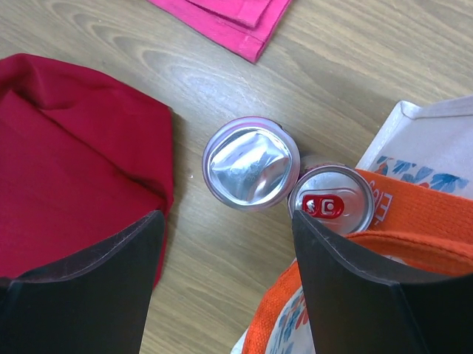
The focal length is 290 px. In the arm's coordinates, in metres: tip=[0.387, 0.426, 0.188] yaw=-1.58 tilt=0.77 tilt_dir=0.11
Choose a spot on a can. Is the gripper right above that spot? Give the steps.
Can: at (250, 158)
Where the gripper would land: (232, 207)
Offset right in the image: about 0.011 m
Offset up in the image: about 0.029 m
Image right, in the arm's axes = (cos(yaw), sin(yaw)) = (cos(-1.58), sin(-1.58)) = (-0.009, -1.000)
Image up, in the arm's axes = (-sin(yaw), cos(yaw)) = (1.000, -0.009)
Move = offset right * image right + offset up * image up = 0.011 * (-0.009, -1.000) + 0.029 * (1.000, -0.009) = (0.029, -0.011) m
Goal = tip + move = (0.387, 0.426) + (0.029, -0.011) = (0.416, 0.415) m
Distance to move = sqrt(0.029^2 + (-0.011)^2) = 0.031 m
Lined up (within 0.02 m)? 0.031 >= 0.02, so no
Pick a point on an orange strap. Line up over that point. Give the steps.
Orange strap: at (421, 225)
Where the gripper would land: (232, 207)
Offset right in the image: about 0.097 m
Offset up in the image: about -0.004 m
Image right, in the arm's axes = (cos(yaw), sin(yaw)) = (cos(-1.58), sin(-1.58)) = (-0.009, -1.000)
Image up, in the arm's axes = (-sin(yaw), cos(yaw)) = (1.000, -0.009)
Move = offset right * image right + offset up * image up = 0.097 * (-0.009, -1.000) + (-0.004) * (1.000, -0.009) = (-0.005, -0.097) m
Goal = tip + move = (0.387, 0.426) + (-0.005, -0.097) = (0.382, 0.329) m
Distance to move = sqrt((-0.005)^2 + (-0.097)^2) = 0.097 m
Lined up before the move (within 0.02 m)? 0.097 >= 0.02, so no
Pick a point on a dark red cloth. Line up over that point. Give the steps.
Dark red cloth: at (86, 140)
Where the gripper would land: (232, 207)
Offset right in the image: about -0.170 m
Offset up in the image: about 0.045 m
Image right, in the arm's axes = (cos(yaw), sin(yaw)) = (cos(-1.58), sin(-1.58)) = (-0.009, -1.000)
Image up, in the arm's axes = (-sin(yaw), cos(yaw)) = (1.000, -0.009)
Move = offset right * image right + offset up * image up = -0.170 * (-0.009, -1.000) + 0.045 * (1.000, -0.009) = (0.047, 0.170) m
Goal = tip + move = (0.387, 0.426) + (0.047, 0.170) = (0.434, 0.596) m
Distance to move = sqrt(0.047^2 + 0.170^2) = 0.176 m
Lined up before the move (within 0.02 m)? 0.176 >= 0.02, so no
